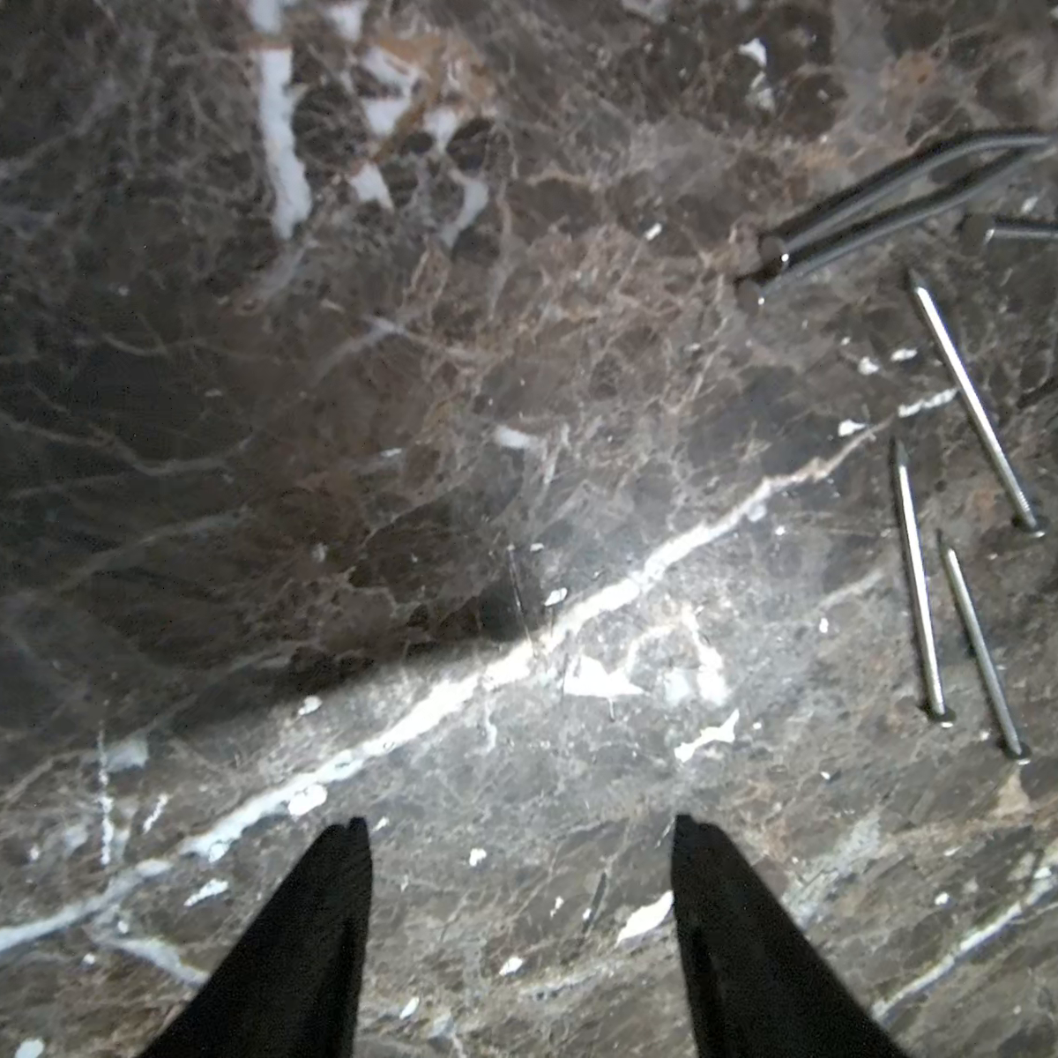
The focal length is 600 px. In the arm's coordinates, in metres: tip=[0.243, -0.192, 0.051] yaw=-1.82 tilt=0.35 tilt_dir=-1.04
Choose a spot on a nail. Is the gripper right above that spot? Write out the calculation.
Nail: at (918, 284)
Where the gripper would land: (481, 719)
Offset right in the image ≈ 0.097 m
Offset up in the image ≈ 0.087 m
Image right, in the arm's axes = (cos(yaw), sin(yaw)) = (cos(-1.82), sin(-1.82)) = (-0.247, -0.969)
Image up, in the arm's axes = (-sin(yaw), cos(yaw)) = (0.969, -0.247)
Move = offset right * image right + offset up * image up = 0.097 * (-0.247, -0.969) + 0.087 * (0.969, -0.247) = (0.060, -0.115) m
New position = tip + move = (0.243, -0.192) + (0.060, -0.115) = (0.303, -0.307) m
Length of the move = sqrt(0.060^2 + (-0.115)^2) = 0.130 m
Lined up (within 0.02 m)? 0.130 >= 0.02, so no
